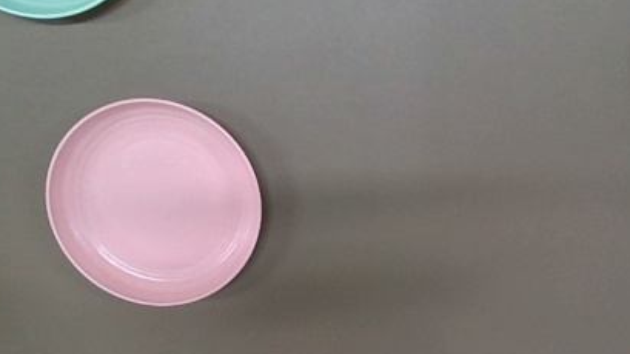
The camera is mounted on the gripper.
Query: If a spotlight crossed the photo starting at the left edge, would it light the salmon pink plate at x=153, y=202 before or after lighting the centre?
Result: before
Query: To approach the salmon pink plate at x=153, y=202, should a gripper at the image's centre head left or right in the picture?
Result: left
